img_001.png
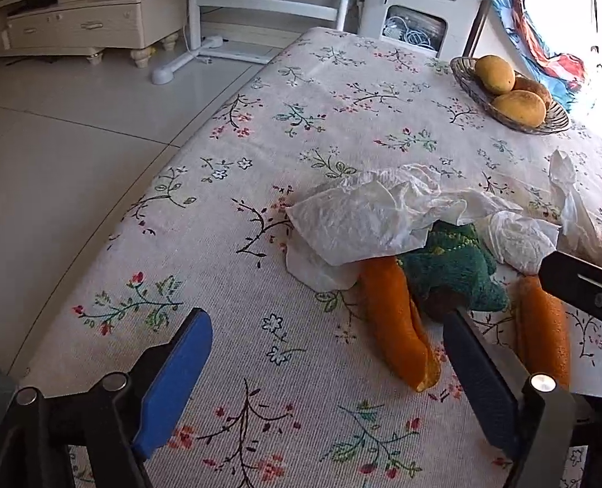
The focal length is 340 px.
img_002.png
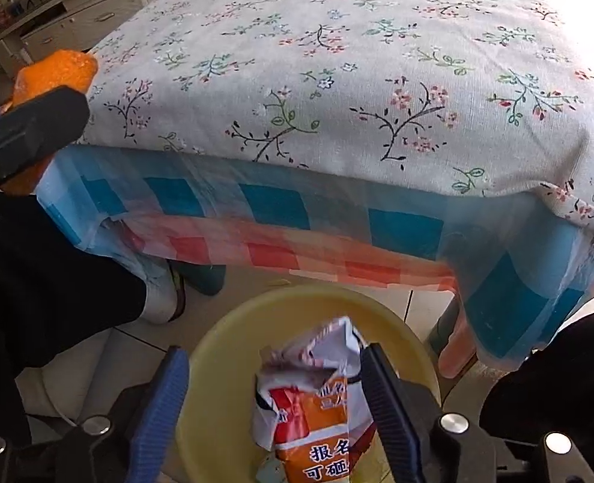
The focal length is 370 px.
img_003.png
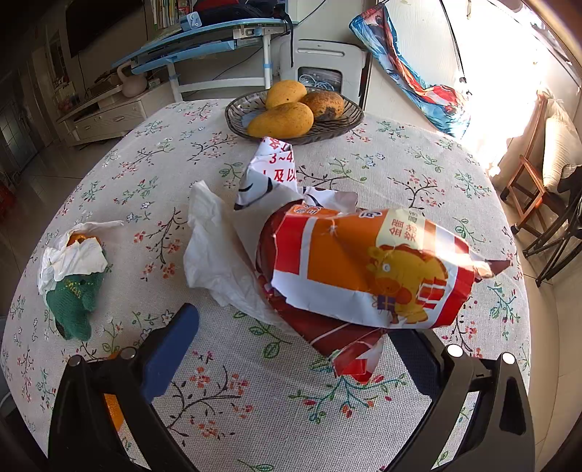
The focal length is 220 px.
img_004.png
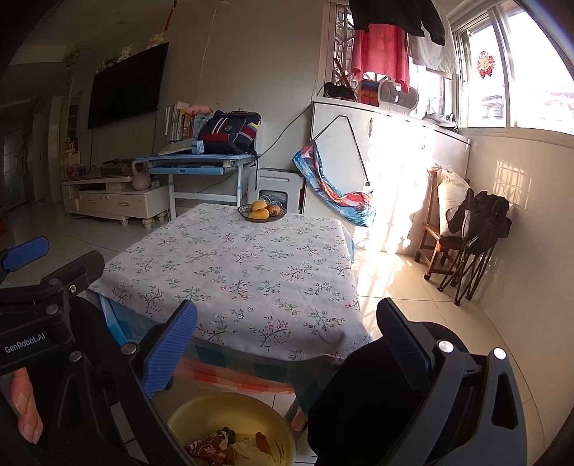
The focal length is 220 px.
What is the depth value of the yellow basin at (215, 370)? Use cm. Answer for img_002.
32.1 cm
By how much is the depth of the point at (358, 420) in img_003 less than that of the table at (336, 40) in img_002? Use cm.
13.5 cm
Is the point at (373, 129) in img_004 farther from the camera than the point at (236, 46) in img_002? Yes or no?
yes
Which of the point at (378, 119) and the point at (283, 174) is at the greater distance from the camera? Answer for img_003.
the point at (378, 119)
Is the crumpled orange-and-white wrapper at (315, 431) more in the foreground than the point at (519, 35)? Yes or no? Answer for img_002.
yes
